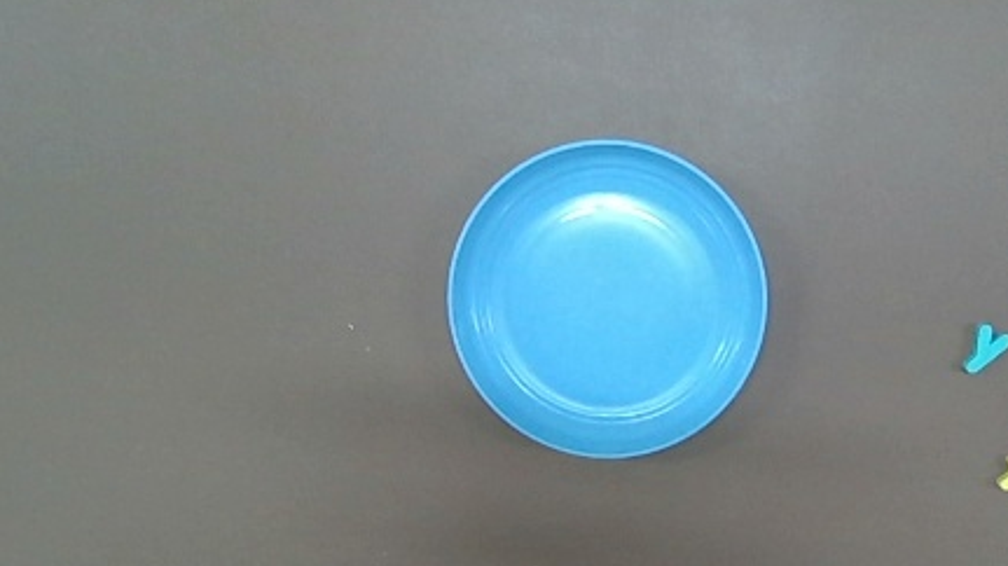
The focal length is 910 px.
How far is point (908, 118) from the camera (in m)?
0.56
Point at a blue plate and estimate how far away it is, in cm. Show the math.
Position in the image: (609, 279)
Edges: (608, 141), (608, 457)
Apparent span = 457 - 141 = 316 px
Actual span ≈ 19.6 cm
Depth = focal length · actual span / apparent span = 910 · 19.6 / 316 = 56.4 cm
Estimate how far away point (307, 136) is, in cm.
56.6
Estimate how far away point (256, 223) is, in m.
0.58
